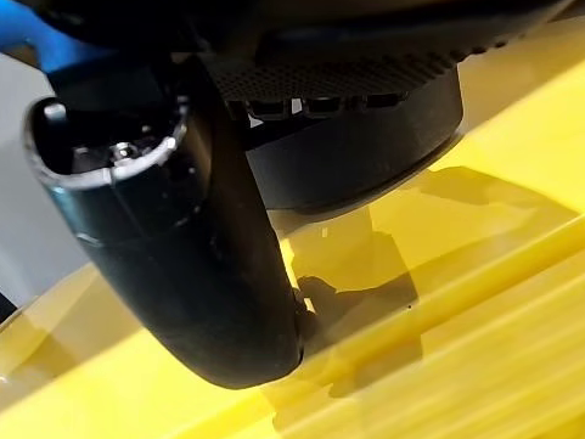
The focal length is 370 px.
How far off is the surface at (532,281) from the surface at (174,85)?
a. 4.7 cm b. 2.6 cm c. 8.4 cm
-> c
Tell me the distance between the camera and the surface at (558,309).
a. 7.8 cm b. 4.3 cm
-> a
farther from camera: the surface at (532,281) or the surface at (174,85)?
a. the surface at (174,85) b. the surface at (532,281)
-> b
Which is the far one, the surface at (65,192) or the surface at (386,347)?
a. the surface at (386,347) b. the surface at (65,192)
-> a
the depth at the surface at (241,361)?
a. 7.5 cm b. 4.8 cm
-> a
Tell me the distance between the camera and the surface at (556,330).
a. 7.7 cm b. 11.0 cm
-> a
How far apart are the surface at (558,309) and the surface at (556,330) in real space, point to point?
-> 0.4 cm
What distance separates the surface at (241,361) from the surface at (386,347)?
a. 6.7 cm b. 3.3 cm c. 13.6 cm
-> b
